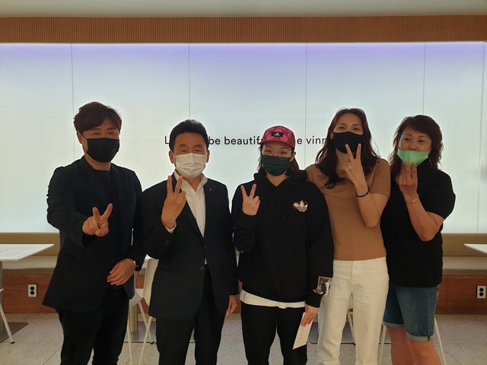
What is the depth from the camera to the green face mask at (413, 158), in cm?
168.0
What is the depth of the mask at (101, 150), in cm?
158.0
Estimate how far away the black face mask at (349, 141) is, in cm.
166.0
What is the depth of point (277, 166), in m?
1.587
